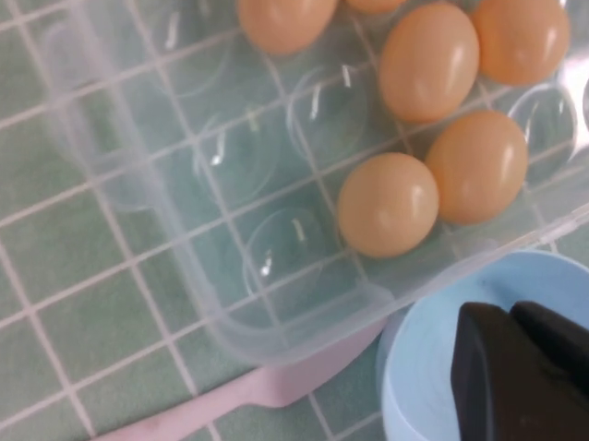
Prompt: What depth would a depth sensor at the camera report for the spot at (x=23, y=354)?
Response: Measured from the camera, the spot at (x=23, y=354) is 24.5 cm away.

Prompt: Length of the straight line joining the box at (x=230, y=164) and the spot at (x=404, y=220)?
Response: The actual distance between the box at (x=230, y=164) and the spot at (x=404, y=220) is close to 8.5 cm.

